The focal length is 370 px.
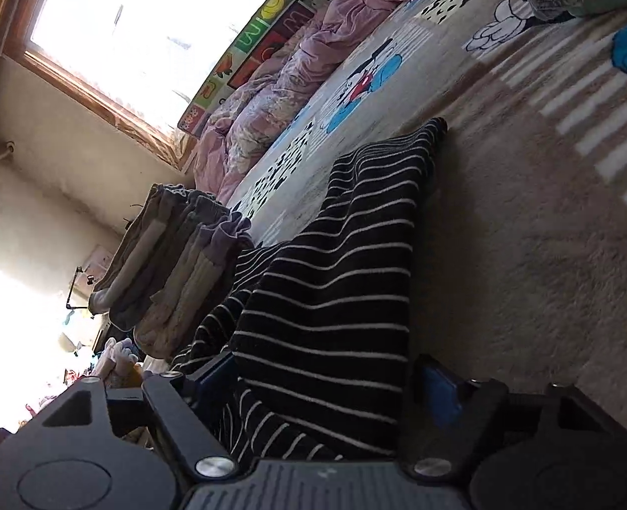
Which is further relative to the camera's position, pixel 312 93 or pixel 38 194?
pixel 38 194

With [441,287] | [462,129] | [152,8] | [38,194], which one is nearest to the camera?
[441,287]

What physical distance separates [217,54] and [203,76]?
0.458ft

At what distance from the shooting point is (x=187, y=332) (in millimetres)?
551

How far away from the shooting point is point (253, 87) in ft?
4.877

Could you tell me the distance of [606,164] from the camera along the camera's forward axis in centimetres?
11.9

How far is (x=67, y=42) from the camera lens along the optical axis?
1.541 m

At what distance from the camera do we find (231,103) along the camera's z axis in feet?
5.135

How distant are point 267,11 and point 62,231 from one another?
1802 millimetres

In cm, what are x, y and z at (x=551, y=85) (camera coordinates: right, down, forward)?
(14.5, -10.7, 17.7)

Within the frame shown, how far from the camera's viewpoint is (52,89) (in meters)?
1.669

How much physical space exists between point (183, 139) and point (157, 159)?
0.751ft

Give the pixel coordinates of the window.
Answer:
(155, 10)

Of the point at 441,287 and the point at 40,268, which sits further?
the point at 40,268

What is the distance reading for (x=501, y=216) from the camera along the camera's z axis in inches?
6.48

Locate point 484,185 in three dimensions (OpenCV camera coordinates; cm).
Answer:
(9.5, -3.9, 18.9)

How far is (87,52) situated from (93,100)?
296mm

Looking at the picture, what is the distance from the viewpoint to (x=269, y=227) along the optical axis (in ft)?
1.758
